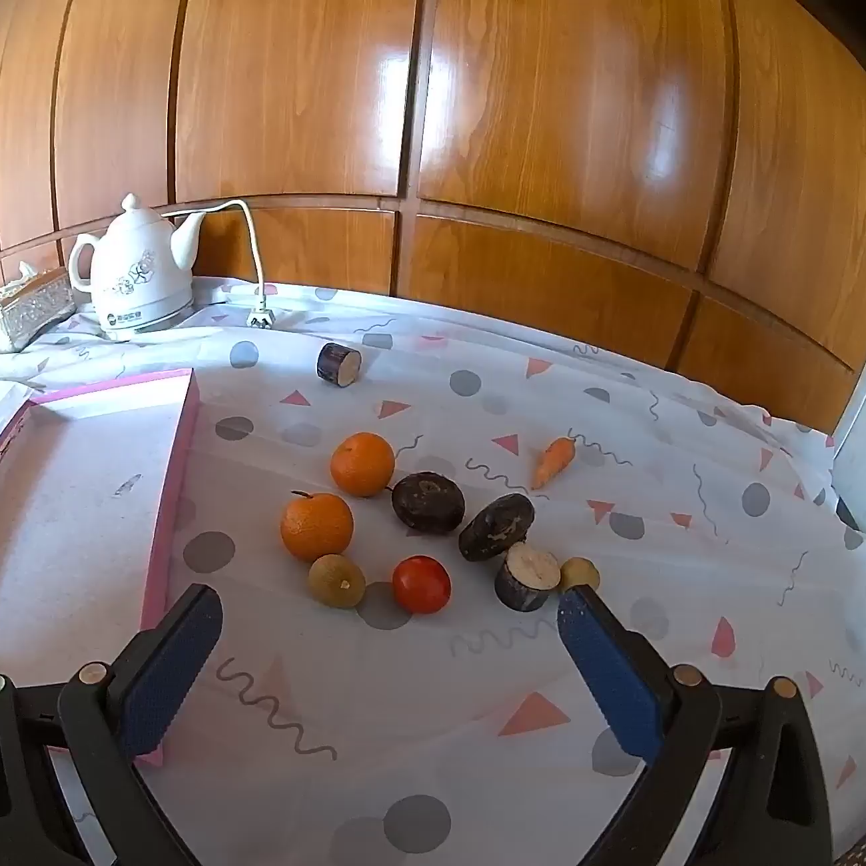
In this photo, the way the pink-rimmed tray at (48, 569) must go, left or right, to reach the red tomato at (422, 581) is right.
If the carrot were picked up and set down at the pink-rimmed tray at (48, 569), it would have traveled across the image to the left.
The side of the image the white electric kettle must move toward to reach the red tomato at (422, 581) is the right.
